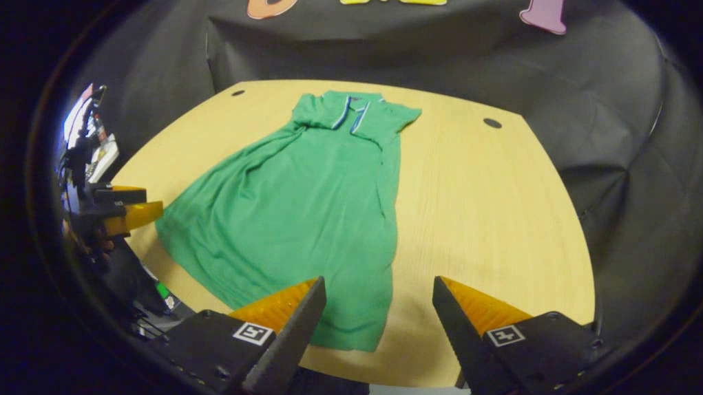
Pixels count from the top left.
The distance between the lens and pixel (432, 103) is 21.0 in.
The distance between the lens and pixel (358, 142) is 15.9 in.
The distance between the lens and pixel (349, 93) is 22.1 in.
